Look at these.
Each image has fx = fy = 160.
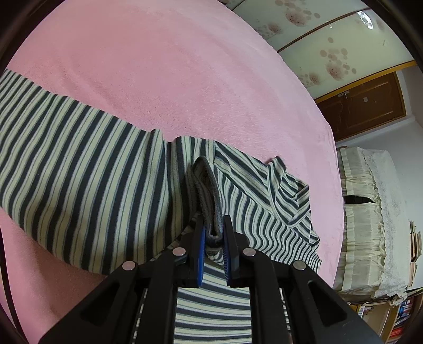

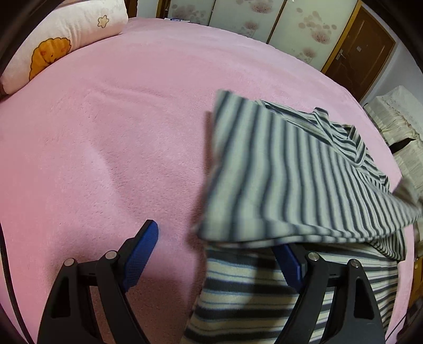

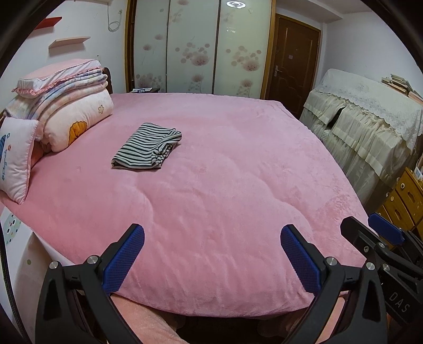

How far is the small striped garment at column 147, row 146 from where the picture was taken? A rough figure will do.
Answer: Looks like 65 centimetres.
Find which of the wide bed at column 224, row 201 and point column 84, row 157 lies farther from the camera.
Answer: I'd go with point column 84, row 157.
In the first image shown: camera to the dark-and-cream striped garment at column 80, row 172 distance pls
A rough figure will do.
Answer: I'd estimate 11 centimetres.
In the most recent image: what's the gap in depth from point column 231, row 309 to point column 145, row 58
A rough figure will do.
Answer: Approximately 152 centimetres.
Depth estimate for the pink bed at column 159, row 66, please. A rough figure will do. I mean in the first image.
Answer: It's about 20 centimetres away.
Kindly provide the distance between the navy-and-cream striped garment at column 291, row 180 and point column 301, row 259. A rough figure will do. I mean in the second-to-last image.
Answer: approx 9 centimetres
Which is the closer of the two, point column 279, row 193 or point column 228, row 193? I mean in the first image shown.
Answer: Point column 228, row 193 sits closer.
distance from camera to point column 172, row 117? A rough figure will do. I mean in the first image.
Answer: 19 centimetres from the camera.
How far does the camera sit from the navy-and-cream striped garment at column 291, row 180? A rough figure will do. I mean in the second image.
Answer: Roughly 14 centimetres from the viewpoint.
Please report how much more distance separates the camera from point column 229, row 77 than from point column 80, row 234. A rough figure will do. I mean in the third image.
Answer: My estimate is 161 centimetres.
